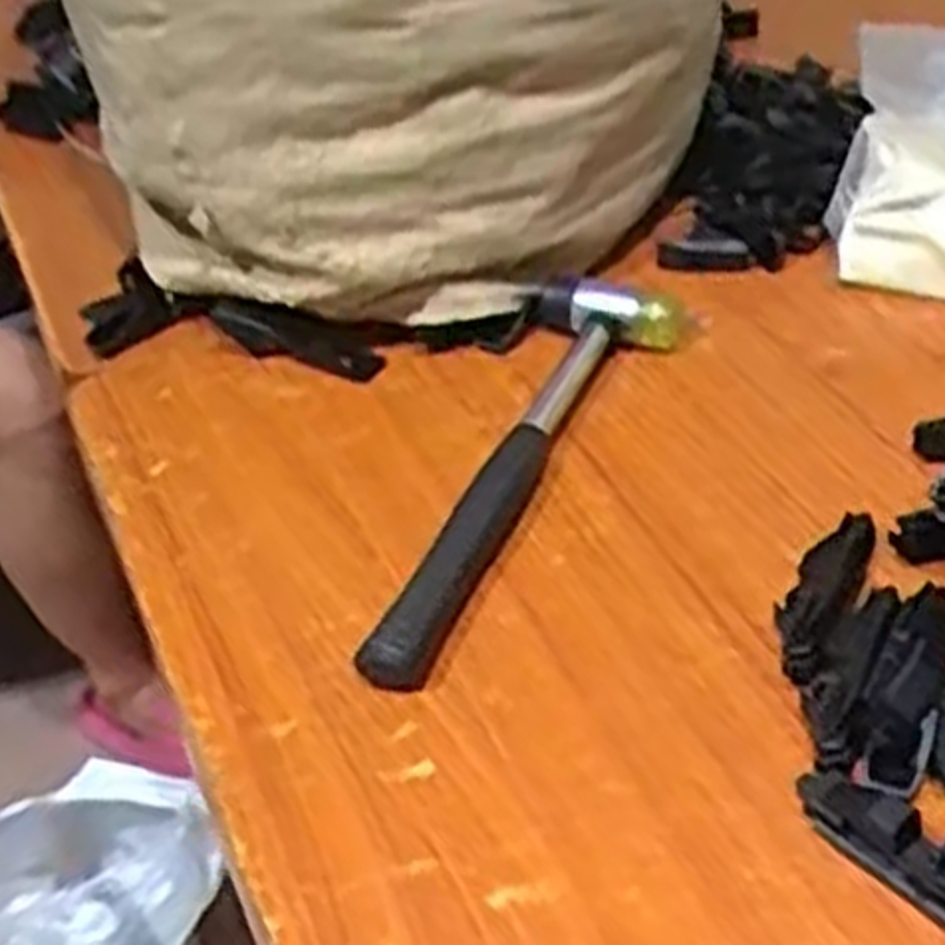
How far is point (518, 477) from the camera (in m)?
0.586
